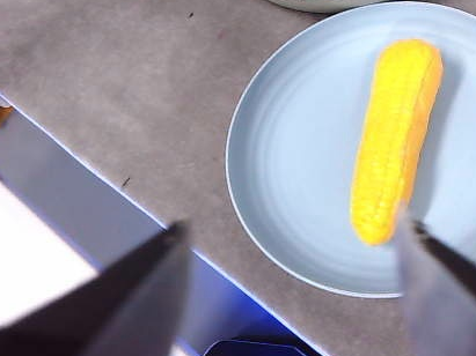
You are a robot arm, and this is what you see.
Facing the same way as the lens, would the corn be off to your left or right?
Answer:
right
Would nudging the camera rightward bring the corn closer to the middle of the view?
Answer:
yes
